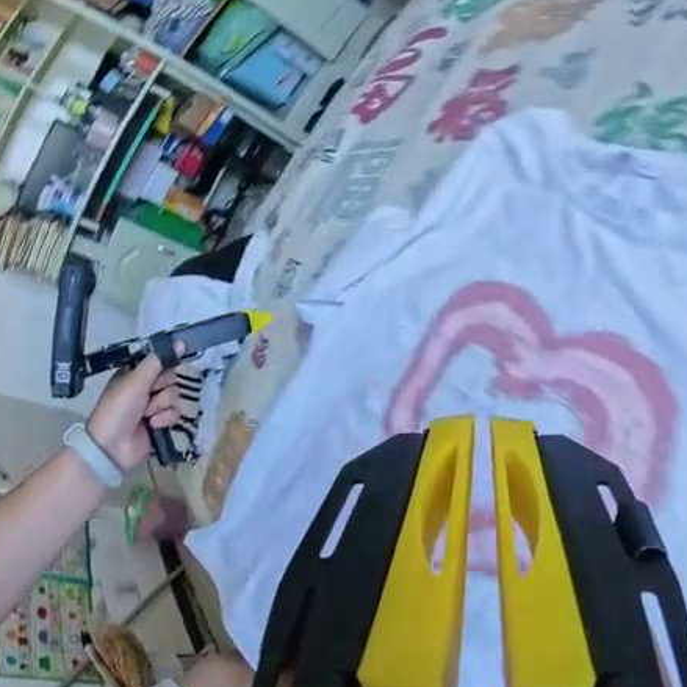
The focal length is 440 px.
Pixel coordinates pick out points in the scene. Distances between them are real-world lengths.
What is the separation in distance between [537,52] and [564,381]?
0.467 metres

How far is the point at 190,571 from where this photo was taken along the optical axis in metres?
2.125

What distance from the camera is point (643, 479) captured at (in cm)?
21.8

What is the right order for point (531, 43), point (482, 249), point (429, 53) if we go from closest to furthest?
1. point (482, 249)
2. point (531, 43)
3. point (429, 53)

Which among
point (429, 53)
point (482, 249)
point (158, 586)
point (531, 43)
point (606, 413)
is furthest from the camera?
point (158, 586)

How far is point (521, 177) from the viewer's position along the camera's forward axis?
1.346ft

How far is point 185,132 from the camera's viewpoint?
96.18 inches

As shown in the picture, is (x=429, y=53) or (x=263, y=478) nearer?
(x=263, y=478)

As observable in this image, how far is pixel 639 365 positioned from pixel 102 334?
3521 mm

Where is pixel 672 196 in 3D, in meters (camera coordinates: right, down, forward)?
(0.242, -0.129, 0.271)

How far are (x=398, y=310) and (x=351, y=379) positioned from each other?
0.093 metres

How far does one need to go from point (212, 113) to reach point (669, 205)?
8.514ft

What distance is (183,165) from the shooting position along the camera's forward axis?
2.728 meters

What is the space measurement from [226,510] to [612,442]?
0.563 m

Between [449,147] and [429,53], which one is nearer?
[449,147]

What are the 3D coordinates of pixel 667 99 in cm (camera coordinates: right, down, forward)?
(27.1, -24.6, 30.5)

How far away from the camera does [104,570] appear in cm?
193.0

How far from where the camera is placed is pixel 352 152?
753 millimetres

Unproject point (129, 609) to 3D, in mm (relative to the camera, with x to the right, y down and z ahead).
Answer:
(-1099, 1141, 1767)

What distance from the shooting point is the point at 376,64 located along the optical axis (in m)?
0.913

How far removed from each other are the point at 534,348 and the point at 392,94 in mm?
617

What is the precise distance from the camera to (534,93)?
1.487 ft
